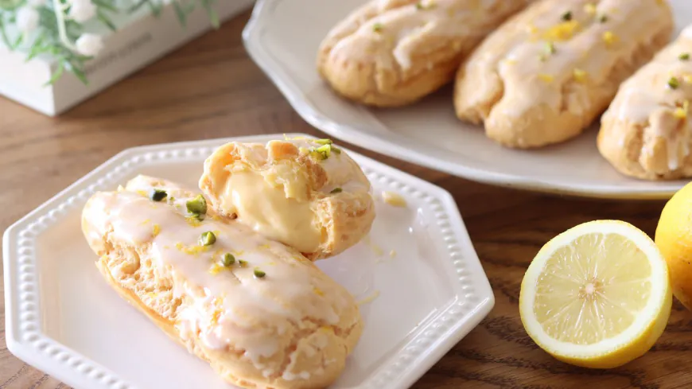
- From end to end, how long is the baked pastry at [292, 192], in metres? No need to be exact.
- Roughly 0.07 m
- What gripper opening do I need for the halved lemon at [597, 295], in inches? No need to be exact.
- Roughly 2 in
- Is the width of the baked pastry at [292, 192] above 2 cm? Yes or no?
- Yes
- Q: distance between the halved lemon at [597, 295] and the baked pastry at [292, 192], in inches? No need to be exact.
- Roughly 5 in
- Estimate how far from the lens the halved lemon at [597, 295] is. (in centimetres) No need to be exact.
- Roughly 43 cm
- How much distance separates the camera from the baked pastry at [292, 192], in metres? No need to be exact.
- Roughly 0.44 m
